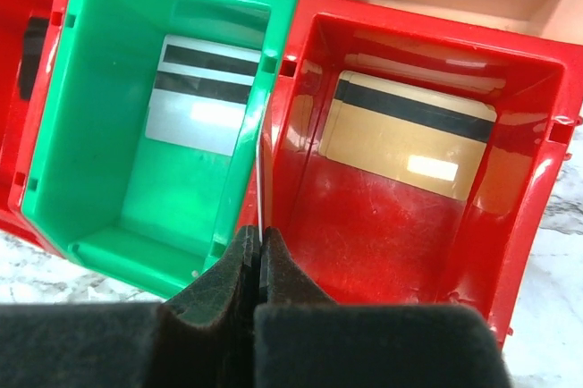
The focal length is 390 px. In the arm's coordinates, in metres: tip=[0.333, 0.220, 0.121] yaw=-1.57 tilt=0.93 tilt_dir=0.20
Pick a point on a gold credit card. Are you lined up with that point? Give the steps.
Gold credit card: at (407, 131)
Spot straight below the gripper: (310, 220)
Gap right in the image ≈ 0.059 m
Gap up in the image ≈ 0.053 m
Image right, in the arm's axes = (cos(yaw), sin(yaw)) = (cos(-1.57), sin(-1.57)) = (0.001, -1.000)
Image up, in the arm's axes = (-sin(yaw), cos(yaw)) = (1.000, 0.001)
Move = gap right * image right + gap up * image up = 0.059 * (0.001, -1.000) + 0.053 * (1.000, 0.001) = (0.053, -0.059) m
New position = tip + move = (0.333, 0.220) + (0.053, -0.059) = (0.386, 0.161) m
Length of the move = sqrt(0.053^2 + (-0.059)^2) = 0.079 m
Lined up (within 0.02 m)? 0.079 >= 0.02, so no
